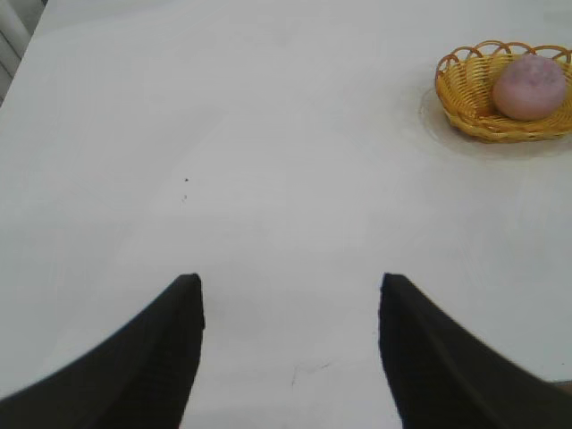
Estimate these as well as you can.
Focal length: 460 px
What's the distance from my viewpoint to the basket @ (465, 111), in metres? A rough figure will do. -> Roughly 0.42 m from the viewpoint.
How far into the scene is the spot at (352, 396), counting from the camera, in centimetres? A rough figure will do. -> Roughly 29 cm.
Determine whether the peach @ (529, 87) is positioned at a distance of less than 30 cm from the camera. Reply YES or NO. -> NO
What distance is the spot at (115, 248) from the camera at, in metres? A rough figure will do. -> 0.36 m or so.
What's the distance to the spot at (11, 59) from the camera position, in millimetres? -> That's 590 mm.
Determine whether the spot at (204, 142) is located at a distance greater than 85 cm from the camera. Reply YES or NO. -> NO
